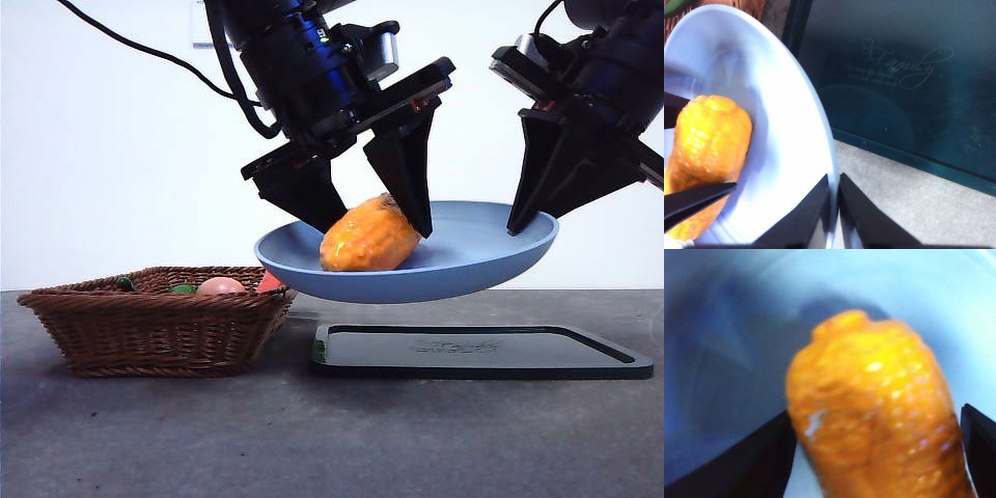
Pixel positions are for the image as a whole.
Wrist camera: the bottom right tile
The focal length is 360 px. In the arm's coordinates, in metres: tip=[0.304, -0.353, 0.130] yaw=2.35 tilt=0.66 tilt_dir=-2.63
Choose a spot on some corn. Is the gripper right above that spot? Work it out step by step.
Corn: pixel (875, 416)
Spot straight below the gripper: (883, 415)
Gap right in the picture ~ -0.006 m
Gap up in the picture ~ -0.001 m
Picture right, in the arm's axes = (cos(yaw), sin(yaw)) = (cos(2.35), sin(2.35)) = (-0.703, 0.711)
Picture up, in the arm's axes = (-sin(yaw), cos(yaw)) = (-0.711, -0.703)
Move = gap right * picture right + gap up * picture up = -0.006 * (-0.703, 0.711) + (-0.001) * (-0.711, -0.703) = (0.005, -0.004) m
Target = tip + move = (0.304, -0.353) + (0.005, -0.004) = (0.309, -0.357) m
Distance to move = sqrt(0.005**2 + (-0.004)**2) = 0.006 m
Lined up (within 0.02 m)? 0.006 < 0.02, so yes
